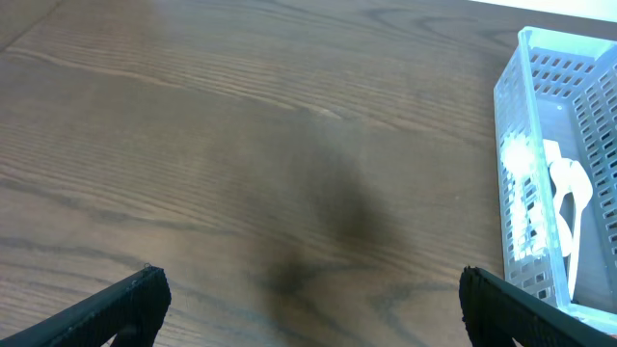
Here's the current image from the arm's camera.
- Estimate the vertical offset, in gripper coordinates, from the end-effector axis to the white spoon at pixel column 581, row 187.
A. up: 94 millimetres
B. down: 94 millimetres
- B.
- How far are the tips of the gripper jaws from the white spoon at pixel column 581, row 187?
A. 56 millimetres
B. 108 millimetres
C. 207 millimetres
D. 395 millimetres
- D.
